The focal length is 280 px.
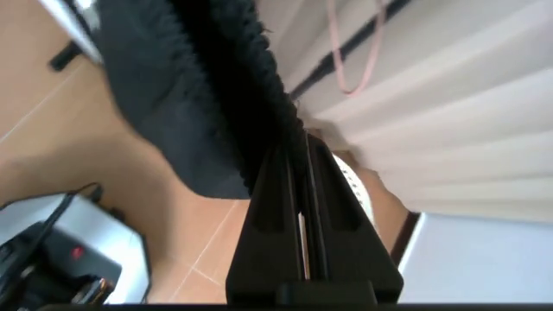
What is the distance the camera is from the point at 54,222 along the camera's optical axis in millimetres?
771

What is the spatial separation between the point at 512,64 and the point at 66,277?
124.2cm

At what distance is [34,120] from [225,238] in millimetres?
838

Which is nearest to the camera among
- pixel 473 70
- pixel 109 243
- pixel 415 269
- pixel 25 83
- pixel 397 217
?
pixel 473 70

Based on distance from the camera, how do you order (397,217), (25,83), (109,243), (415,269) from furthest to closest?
(397,217) → (415,269) → (25,83) → (109,243)

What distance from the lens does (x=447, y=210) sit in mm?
1273

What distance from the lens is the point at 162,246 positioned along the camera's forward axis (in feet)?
3.573

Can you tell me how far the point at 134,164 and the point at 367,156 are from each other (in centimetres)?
100.6

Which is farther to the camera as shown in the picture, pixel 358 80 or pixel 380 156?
pixel 380 156

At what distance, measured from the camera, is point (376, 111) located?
0.988 metres

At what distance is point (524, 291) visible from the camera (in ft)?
2.909

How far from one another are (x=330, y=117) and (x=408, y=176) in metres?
0.441

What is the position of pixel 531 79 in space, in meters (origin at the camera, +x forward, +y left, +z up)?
(0.585, -0.537, 0.164)

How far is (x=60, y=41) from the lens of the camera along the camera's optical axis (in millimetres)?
1088

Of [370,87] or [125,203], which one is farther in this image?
[125,203]

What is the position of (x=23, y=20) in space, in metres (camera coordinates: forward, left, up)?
(1.057, 0.956, 0.521)

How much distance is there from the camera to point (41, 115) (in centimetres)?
102.6

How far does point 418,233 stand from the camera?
138.3cm

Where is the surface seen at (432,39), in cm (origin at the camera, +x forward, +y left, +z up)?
(62.8, -35.3, 26.5)

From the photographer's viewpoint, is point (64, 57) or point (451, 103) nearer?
point (451, 103)

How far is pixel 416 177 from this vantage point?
121.8 centimetres

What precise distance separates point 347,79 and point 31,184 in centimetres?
115.3

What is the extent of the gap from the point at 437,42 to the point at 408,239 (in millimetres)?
1069
